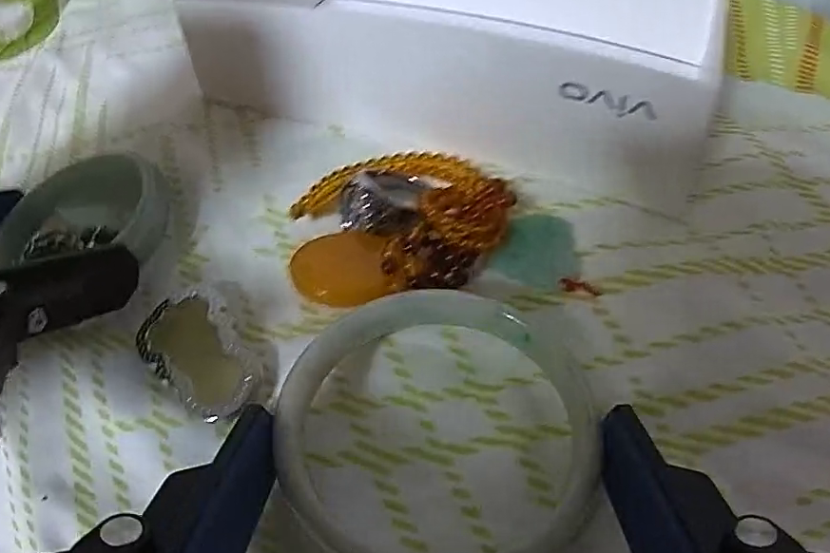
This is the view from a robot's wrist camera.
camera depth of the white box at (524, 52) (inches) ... 5.6
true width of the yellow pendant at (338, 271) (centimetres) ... 2.4
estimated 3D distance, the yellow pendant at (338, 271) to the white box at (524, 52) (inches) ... 2.9
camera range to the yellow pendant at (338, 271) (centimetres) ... 14.9
